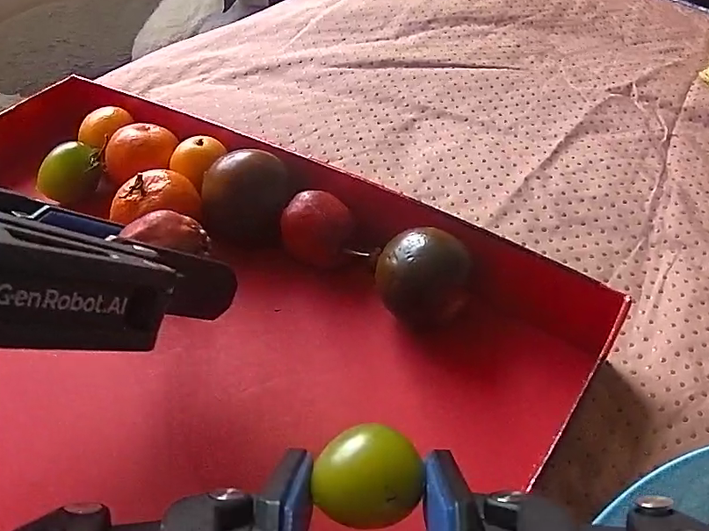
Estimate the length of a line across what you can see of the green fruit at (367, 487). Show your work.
Actual size ≈ 2.3 cm
Edges: (367, 424), (367, 529)
Size in pixels = 529 − 424 = 105 px
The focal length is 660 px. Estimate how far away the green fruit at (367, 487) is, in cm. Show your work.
Distance = focal length × actual size / size in pixels = 660 × 2.3 / 105 = 14.5 cm
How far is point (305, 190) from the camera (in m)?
0.285
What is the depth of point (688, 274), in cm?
26.9
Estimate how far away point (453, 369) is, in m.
0.239
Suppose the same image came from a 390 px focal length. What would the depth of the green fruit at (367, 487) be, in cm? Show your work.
Distance = focal length × actual size / size in pixels = 390 × 2.3 / 105 = 8.5 cm
